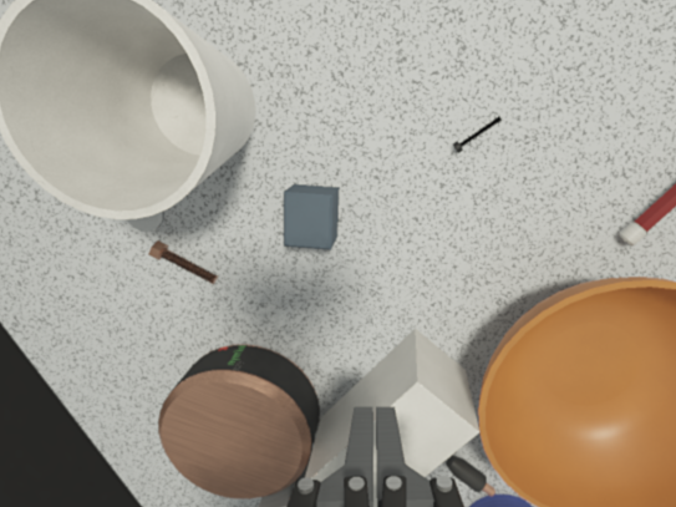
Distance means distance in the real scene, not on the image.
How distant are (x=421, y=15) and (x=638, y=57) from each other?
100mm

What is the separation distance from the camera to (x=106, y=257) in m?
0.261

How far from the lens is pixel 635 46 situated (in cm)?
18.7

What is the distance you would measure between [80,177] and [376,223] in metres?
0.130

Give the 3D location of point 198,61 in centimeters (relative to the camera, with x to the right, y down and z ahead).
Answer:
(-4.3, -6.1, 14.4)

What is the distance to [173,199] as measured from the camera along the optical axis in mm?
161

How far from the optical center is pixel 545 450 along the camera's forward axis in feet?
0.788

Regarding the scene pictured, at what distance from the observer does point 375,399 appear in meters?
0.226

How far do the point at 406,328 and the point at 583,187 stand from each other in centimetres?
11.8

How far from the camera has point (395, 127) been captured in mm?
215

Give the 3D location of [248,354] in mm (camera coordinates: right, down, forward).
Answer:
(-48, 56, 252)

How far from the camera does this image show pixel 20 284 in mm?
275

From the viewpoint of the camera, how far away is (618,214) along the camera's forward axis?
0.211 m

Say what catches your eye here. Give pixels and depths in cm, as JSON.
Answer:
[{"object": "bowl", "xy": [628, 399], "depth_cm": 23.8}, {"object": "cup", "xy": [112, 97], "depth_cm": 20.2}, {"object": "block", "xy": [418, 404], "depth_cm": 20.2}, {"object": "can", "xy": [240, 422], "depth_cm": 24.1}, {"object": "bolt", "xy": [476, 135], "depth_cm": 20.6}, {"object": "plug", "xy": [469, 475], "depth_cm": 26.1}]
